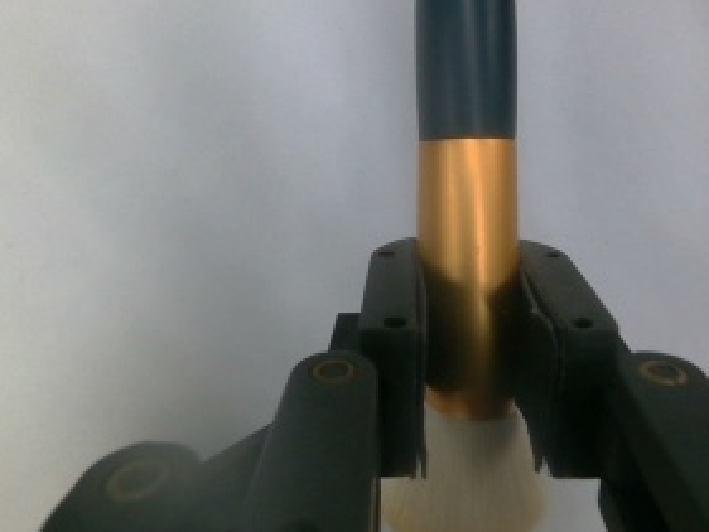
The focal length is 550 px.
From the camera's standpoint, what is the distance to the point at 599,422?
0.228 feet

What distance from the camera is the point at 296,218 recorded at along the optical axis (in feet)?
0.47

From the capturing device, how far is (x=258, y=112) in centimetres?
14.2

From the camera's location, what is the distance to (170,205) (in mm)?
147

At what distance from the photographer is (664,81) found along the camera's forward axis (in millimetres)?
129

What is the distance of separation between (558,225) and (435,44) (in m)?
0.08

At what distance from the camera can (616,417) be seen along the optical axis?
63 mm

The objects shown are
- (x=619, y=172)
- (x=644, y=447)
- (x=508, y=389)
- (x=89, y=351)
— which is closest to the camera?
(x=644, y=447)

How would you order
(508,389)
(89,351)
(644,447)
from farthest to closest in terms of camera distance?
(89,351), (508,389), (644,447)

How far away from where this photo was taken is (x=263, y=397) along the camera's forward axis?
0.492 feet

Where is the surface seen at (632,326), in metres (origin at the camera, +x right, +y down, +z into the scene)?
(0.073, 0.016, 0.137)

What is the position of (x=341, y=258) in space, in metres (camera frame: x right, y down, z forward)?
(-0.003, -0.002, 0.144)

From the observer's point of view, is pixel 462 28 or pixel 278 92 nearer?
pixel 462 28

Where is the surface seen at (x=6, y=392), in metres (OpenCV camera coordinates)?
(-0.092, 0.034, 0.158)

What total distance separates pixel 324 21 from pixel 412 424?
0.349 ft

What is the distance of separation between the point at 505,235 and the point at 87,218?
0.12m

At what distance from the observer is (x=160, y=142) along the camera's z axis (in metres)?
0.15

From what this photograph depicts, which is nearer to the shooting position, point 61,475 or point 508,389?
point 508,389

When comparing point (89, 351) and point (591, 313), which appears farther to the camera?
point (89, 351)

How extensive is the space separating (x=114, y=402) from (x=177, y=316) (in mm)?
29

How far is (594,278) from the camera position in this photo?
137 millimetres

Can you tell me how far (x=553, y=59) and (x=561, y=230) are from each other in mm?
43
